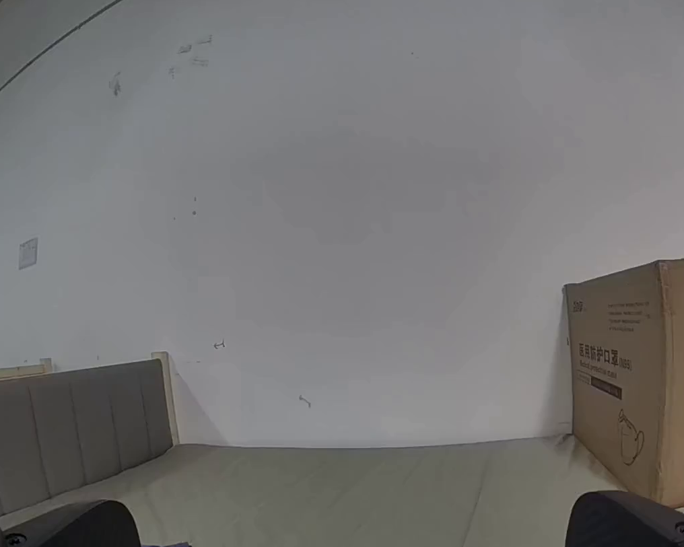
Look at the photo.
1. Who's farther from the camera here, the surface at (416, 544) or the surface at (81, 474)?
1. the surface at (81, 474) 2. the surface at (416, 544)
1.
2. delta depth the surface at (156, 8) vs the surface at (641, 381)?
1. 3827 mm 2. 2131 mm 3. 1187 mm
3.
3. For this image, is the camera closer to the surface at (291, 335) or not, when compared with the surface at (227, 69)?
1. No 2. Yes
2.
